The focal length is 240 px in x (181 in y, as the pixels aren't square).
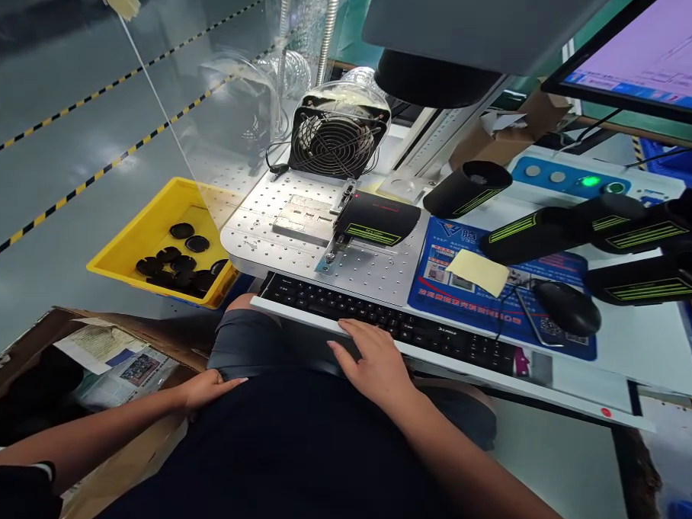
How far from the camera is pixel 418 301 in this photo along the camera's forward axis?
1.452 ft

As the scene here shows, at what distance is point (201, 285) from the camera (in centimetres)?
67.8

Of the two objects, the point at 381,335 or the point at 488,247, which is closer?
the point at 381,335

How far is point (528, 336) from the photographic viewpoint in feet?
1.56

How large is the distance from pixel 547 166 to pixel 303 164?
50.6 centimetres

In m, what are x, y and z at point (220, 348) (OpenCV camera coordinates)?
(-0.281, 0.269, 0.492)

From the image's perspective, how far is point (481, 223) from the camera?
581 millimetres

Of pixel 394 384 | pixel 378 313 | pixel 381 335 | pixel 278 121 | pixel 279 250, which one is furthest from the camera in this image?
pixel 278 121

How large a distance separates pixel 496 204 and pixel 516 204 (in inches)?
1.55

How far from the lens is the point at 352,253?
45.0 cm

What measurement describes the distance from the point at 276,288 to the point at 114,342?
1.262ft

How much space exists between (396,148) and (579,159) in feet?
1.21

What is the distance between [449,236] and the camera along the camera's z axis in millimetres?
537

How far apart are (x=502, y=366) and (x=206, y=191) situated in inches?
26.91

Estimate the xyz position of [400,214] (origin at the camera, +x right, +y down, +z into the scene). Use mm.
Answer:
(71, -84, 378)

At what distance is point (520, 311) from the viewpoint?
0.50 m

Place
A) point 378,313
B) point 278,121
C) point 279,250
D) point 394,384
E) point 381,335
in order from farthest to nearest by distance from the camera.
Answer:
point 278,121 → point 378,313 → point 279,250 → point 381,335 → point 394,384

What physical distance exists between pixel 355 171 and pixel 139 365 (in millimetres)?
882

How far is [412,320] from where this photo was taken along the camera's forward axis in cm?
47.7

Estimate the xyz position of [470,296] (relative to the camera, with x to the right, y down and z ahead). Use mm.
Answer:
(202, 84, 480)

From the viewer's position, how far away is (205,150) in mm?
463

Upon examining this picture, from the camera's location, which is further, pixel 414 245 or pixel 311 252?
pixel 414 245

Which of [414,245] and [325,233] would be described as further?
[414,245]
